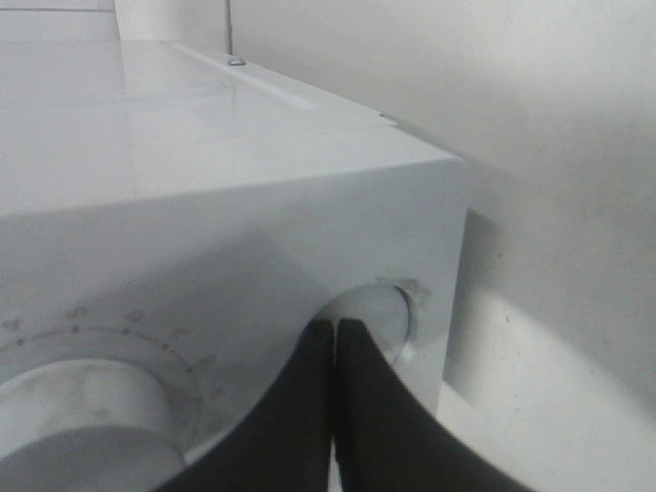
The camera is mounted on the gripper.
Distance, pixel <626, 327> to pixel <480, 273>? (in inches)
1.8
In this picture, how far from the camera is pixel <408, 47>? (in inches)
6.5
Which of pixel <600, 316> or pixel <486, 193> is the shorter distance from the camera?
pixel <600, 316>
Does pixel <626, 327> sit beyond the 10 inches mark from the camera? Reply YES or NO.
NO
